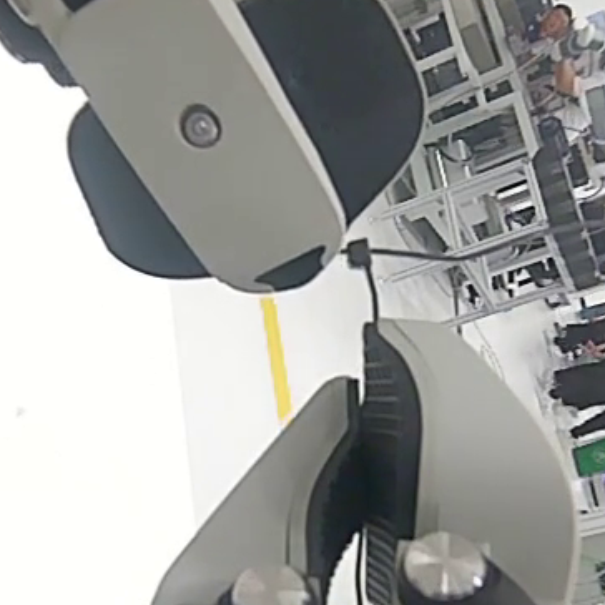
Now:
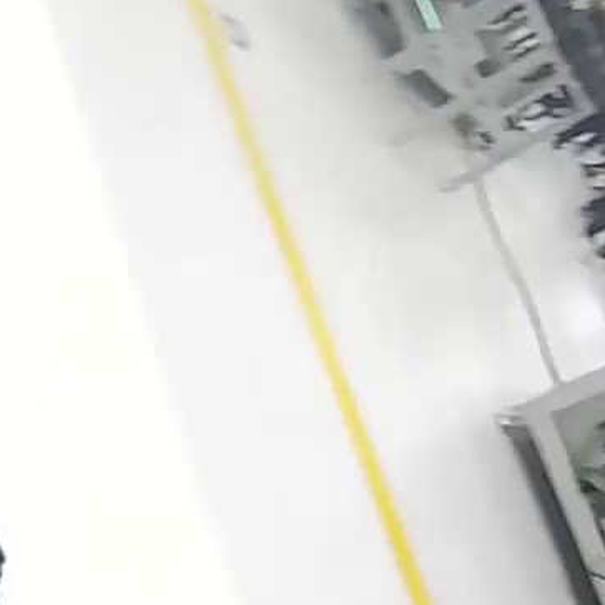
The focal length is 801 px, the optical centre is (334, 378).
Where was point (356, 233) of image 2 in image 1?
[342, 355]
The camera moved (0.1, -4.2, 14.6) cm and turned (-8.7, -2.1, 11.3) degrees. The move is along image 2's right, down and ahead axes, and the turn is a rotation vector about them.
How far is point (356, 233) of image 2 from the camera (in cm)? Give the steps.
Same point in image 1: (342, 355)
Lens distortion: small
Without the rotation = (342, 355) rotated by (8.7, 2.1, -11.3) degrees = (355, 228)
Shift in y = 228 - 233 = -5 px, too small to triangulate
Estimated depth ~ 282.6 cm
